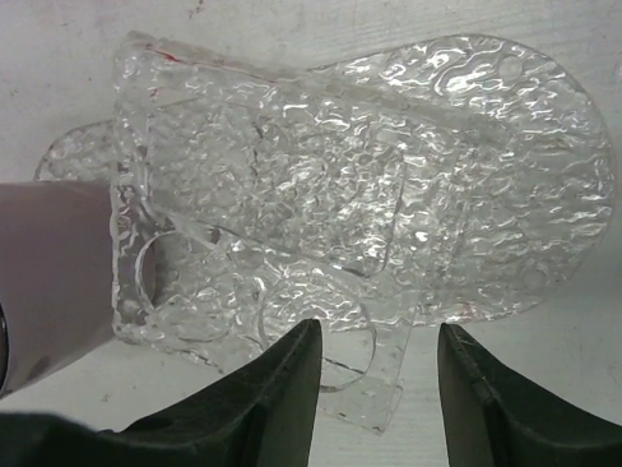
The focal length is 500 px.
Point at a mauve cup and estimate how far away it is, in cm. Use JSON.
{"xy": [46, 230], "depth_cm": 19.9}
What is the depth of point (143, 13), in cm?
22.4
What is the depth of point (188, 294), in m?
0.258
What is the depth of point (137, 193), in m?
0.249
